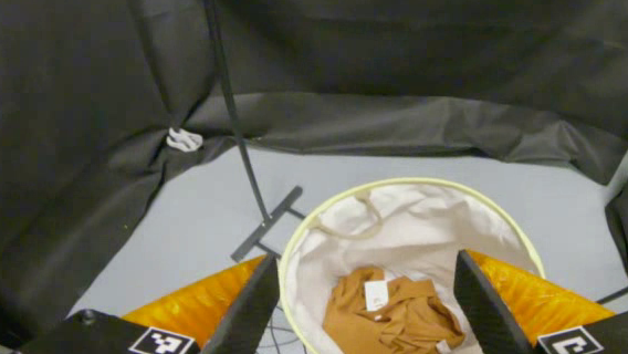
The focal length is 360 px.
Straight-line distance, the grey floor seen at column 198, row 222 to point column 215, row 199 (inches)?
Close to 4.1 in.
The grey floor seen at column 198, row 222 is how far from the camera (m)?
I'd estimate 1.089 m.
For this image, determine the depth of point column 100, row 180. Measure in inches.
Close to 42.0 in.
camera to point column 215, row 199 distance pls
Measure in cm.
113.1 cm from the camera.
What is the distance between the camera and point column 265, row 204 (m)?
About 1.142 m.
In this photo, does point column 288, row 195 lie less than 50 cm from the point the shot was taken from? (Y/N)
N.
